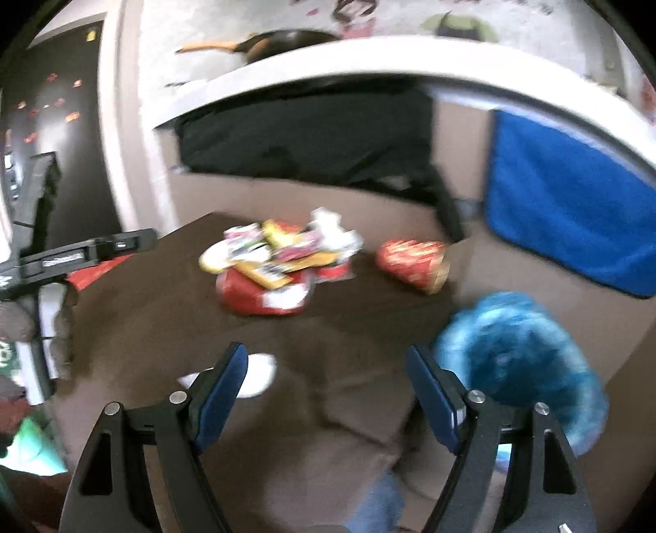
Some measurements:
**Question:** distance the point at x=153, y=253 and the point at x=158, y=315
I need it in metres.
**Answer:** 0.214

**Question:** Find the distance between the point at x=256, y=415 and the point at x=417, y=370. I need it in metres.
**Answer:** 0.167

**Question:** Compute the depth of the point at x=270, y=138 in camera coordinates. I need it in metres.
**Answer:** 0.385

